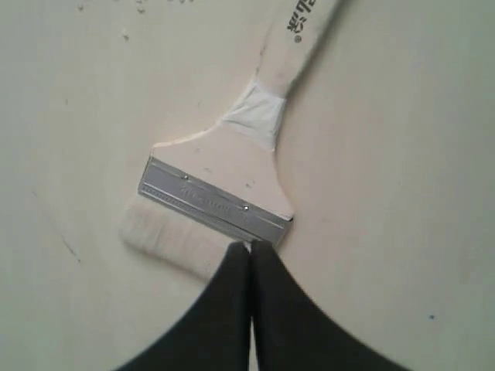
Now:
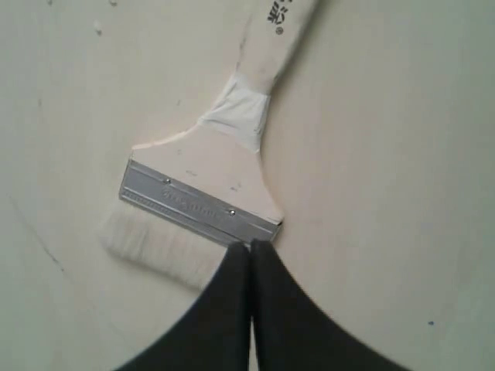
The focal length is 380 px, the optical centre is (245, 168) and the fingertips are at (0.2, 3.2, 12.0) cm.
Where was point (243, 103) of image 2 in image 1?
[260, 105]
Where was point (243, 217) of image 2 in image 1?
[256, 213]
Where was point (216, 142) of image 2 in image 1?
[234, 142]
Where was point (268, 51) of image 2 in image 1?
[287, 57]
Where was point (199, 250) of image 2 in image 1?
[213, 244]
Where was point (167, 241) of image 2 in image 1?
[183, 235]
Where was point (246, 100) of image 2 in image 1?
[263, 102]
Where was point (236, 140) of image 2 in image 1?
[252, 140]
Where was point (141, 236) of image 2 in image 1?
[158, 230]
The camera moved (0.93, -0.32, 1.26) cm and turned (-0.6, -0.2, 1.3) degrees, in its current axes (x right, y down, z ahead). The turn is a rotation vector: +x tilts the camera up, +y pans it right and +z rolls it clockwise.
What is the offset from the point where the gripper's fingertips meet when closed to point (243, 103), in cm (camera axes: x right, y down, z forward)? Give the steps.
Same point in image 1: (260, 105)
Lens distortion: small
With the camera's turn undone = (260, 105) rotated by (0.6, 0.2, -1.3) degrees = (260, 101)
Shift in x = 260 - 243 = 17 px
Pixels from centre = 260 - 245 = 15 px
Depth = (focal length · move right - pixels from centre · move ahead) / shift = (380 · 0.93 - 15 · 1.26) / 17 = (353.4 - 18.9) / 17 = 334.5 / 17 = 19.7 cm
Right of the camera = (x - centre x) · depth / focal length = (243 - 245) · 19.7 / 380 = -0.1 cm
Down from the camera = (y - centre y) · depth / focal length = (103 - 168) · 19.7 / 380 = -3.4 cm
Offset = (right, down, depth) - fingertips = (-0.1, -3.4, 19.7) - (0.2, 3.2, 12.0) = (-0.3, -6.6, 7.7) cm
Would closing now pinch that exact spot? no
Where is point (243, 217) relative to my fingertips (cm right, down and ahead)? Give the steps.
Same point in image 1: (256, 213)
Lens distortion: small
With the camera's turn undone = (256, 213) rotated by (0.6, 0.2, -1.3) degrees = (258, 209)
Shift in x = 258 - 243 = 15 px
Pixels from centre = 258 - 245 = 13 px
Depth = (focal length · move right - pixels from centre · move ahead) / shift = (380 · 0.93 - 13 · 1.26) / 15 = (353.4 - 16.38) / 15 = 337.02 / 15 = 22.5 cm
Right of the camera = (x - centre x) · depth / focal length = (243 - 245) · 22.5 / 380 = -0.1 cm
Down from the camera = (y - centre y) · depth / focal length = (217 - 168) · 22.5 / 380 = 2.9 cm
Offset = (right, down, depth) - fingertips = (-0.1, 2.9, 22.5) - (0.2, 3.2, 12.0) = (-0.3, -0.3, 10.5) cm
Would closing now pinch that exact spot? no
